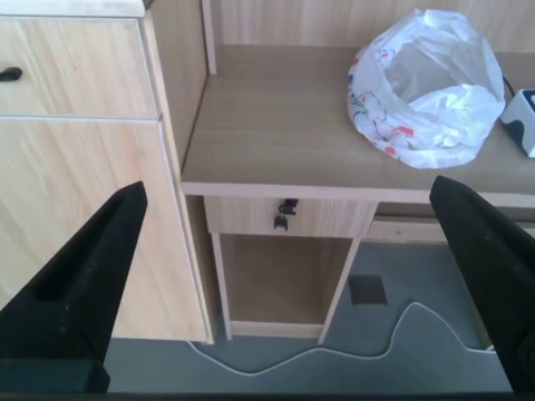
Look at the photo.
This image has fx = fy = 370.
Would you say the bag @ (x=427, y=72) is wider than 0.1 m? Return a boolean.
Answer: True
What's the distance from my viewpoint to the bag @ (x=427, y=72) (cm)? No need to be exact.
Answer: Approx. 65 cm.
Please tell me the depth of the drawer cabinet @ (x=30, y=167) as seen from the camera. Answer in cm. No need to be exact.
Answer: Approx. 51 cm.
